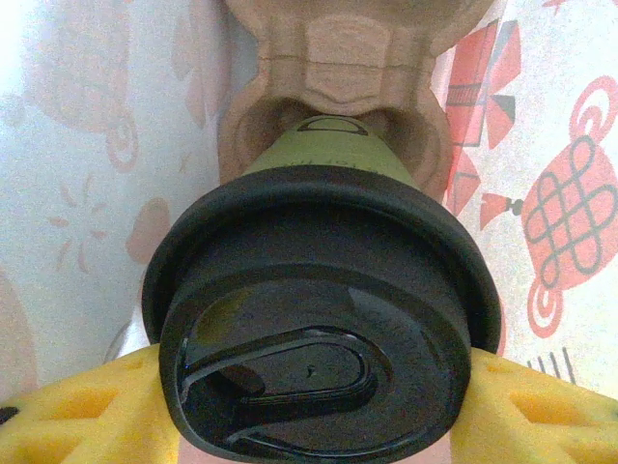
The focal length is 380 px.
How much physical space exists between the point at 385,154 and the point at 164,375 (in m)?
0.083

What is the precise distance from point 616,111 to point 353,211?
0.218 feet

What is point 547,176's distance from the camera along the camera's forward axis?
10.7 cm

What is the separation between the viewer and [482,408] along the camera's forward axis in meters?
0.076

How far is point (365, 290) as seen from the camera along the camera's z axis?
0.210 feet

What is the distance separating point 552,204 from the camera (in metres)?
0.104

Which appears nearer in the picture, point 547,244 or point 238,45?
point 547,244

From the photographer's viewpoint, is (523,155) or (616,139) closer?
(616,139)

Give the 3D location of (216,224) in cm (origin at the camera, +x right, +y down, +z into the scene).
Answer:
(-1.8, -0.1, 7.4)

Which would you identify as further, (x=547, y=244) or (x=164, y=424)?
(x=547, y=244)

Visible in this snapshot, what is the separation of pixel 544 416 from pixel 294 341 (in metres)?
0.044

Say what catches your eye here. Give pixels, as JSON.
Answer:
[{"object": "carrier", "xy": [342, 49]}]

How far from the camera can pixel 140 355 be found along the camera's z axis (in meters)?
0.085

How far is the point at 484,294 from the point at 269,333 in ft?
0.149

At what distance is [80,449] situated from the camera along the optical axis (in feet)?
0.187

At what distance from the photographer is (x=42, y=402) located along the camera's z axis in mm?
67

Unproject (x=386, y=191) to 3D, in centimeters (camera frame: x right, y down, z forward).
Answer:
(1.5, -0.7, 7.0)

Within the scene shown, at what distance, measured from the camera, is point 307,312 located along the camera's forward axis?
0.227 ft
